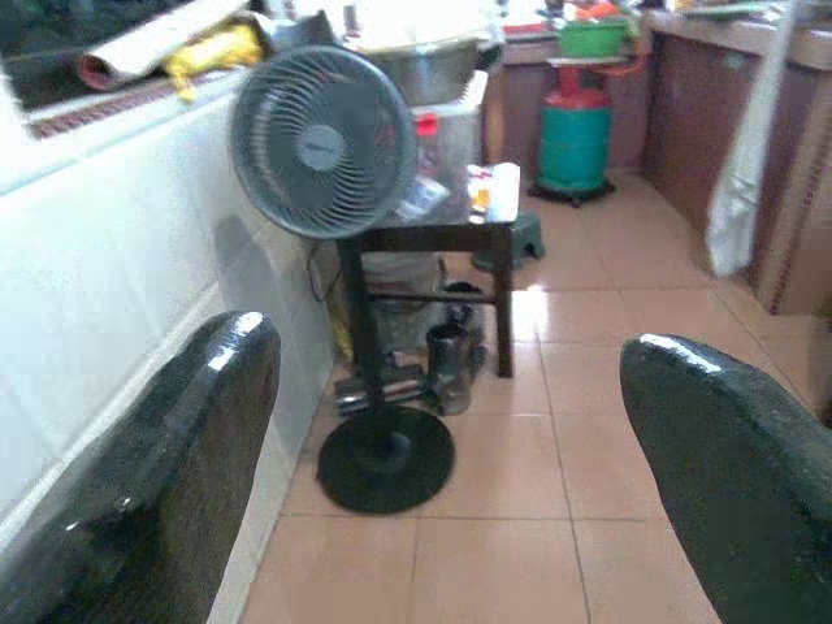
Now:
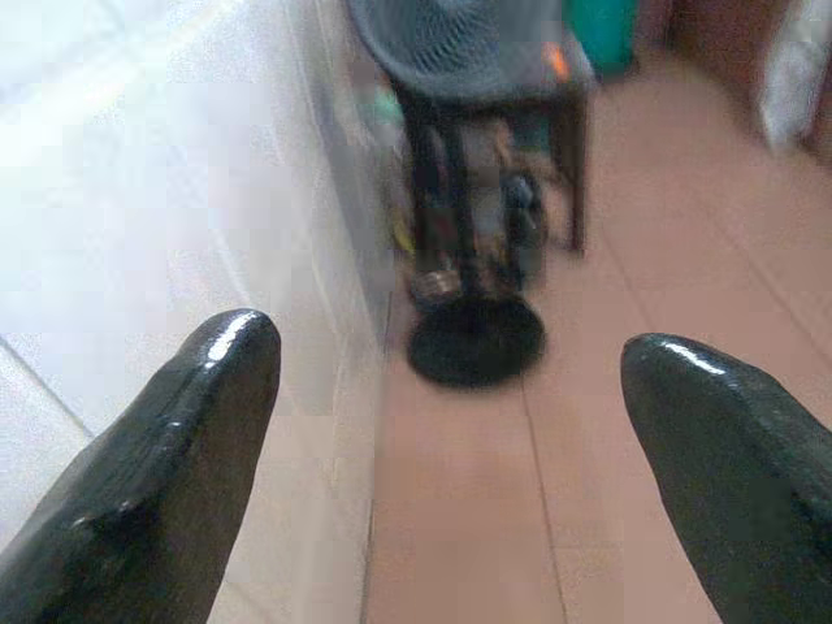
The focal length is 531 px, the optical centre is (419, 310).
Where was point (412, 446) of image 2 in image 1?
[295, 565]
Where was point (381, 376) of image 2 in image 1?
[286, 485]
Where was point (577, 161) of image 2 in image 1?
[503, 289]
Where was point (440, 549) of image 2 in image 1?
out of view
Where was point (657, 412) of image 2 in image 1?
on the gripper
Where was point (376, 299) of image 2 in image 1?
[293, 407]
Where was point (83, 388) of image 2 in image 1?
out of view
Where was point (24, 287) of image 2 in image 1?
out of view
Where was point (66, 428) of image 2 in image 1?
out of view
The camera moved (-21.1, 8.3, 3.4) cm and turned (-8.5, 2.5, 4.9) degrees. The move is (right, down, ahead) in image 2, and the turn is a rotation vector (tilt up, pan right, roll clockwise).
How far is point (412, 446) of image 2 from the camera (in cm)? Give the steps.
Same point in image 1: (295, 565)
Lens distortion: small
Corrected for the turn = (295, 565) rotated by (8.5, -2.5, -4.9) degrees = (296, 486)
Parallax in x = 296 − 412 = -116 px
Pixels from centre = 296 − 419 = -123 px
Depth = (focal length × move right − pixels from centre × move ahead) ÷ parallax = (531 × (-21.1) − (-123) × 3.4) ÷ (-116) = (-11204.1 − (-418.2)) ÷ (-116) = -10785.9 ÷ (-116) = 93.0 cm
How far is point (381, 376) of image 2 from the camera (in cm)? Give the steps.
Same point in image 1: (286, 485)
Lens distortion: small
Corrected for the turn = (286, 485) rotated by (8.5, -2.5, -4.9) degrees = (278, 414)
Parallax in x = 278 − 381 = -103 px
Pixels from centre = 278 − 419 = -141 px
Depth = (focal length × move right − pixels from centre × move ahead) ÷ parallax = (531 × (-21.1) − (-141) × 3.4) ÷ (-103) = (-11204.1 − (-479.4)) ÷ (-103) = -10724.7 ÷ (-103) = 104.1 cm
